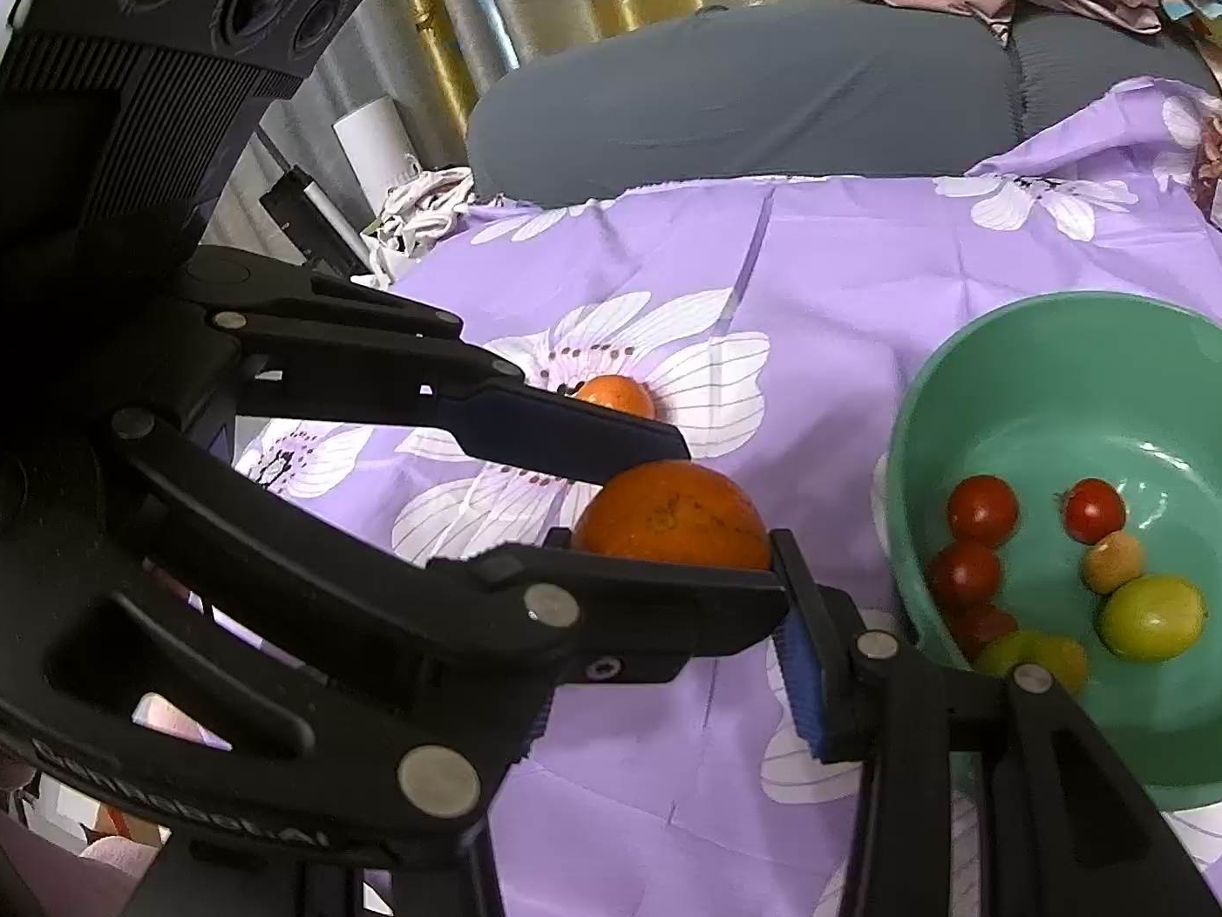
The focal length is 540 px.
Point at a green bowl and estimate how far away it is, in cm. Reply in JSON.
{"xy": [1082, 402], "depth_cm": 19.6}
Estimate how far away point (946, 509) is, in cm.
19.6
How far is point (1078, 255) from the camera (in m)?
0.286
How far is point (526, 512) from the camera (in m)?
0.280
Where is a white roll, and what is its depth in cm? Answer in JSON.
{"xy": [375, 142], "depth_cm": 100.1}
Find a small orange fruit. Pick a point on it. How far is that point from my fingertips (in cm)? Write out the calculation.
Where the fingertips would meet: pixel (680, 554), depth ≈ 12.9 cm
Small orange fruit: pixel (670, 508), depth ≈ 9.8 cm
Forward = object depth - fingertip depth = 9.8 - 12.9 = -3.1 cm
Right of the fingertips ≈ -0.2 cm
Down from the fingertips ≈ -1.8 cm
Distance = sqrt(forward^2 + right^2 + down^2) = sqrt((-3.1)^2 + (-0.2)^2 + (-1.8)^2) = 3.6 cm
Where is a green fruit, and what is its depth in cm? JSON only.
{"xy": [1062, 658], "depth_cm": 11.5}
